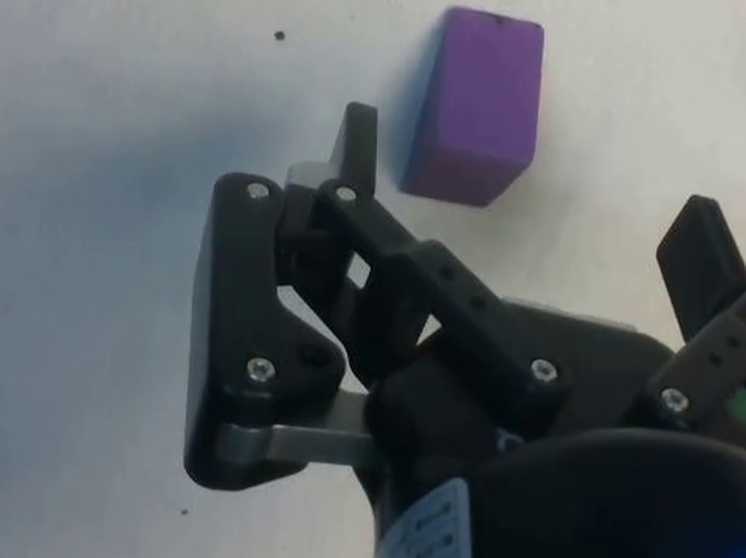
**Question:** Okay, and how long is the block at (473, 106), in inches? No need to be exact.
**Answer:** 2 inches, roughly.

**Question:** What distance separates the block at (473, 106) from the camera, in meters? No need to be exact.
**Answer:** Roughly 0.26 meters from the viewpoint.

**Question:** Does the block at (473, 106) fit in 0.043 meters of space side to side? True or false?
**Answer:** True

